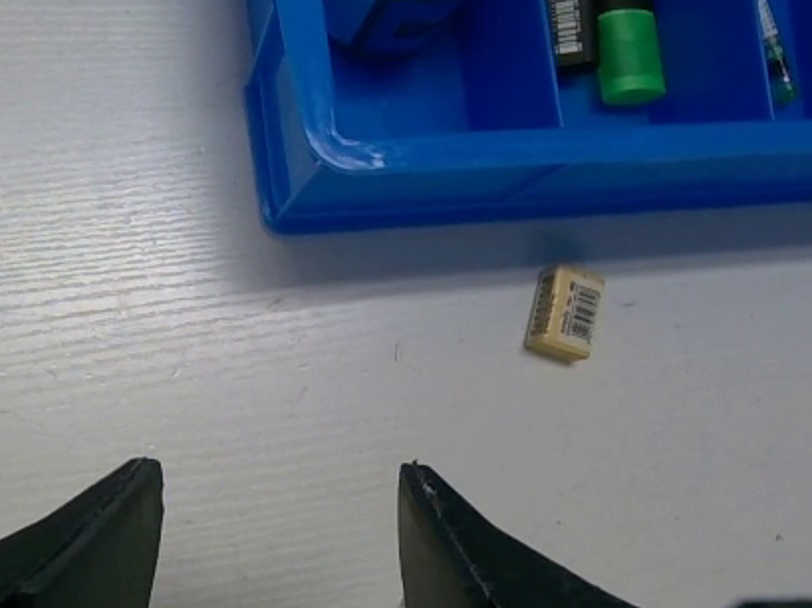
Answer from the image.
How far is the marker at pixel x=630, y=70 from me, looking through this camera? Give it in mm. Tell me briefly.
The z-distance from the camera to the marker at pixel x=630, y=70 is 299 mm.
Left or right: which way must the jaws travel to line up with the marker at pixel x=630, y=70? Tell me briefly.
In this image, the marker at pixel x=630, y=70 sits on the gripper's right.
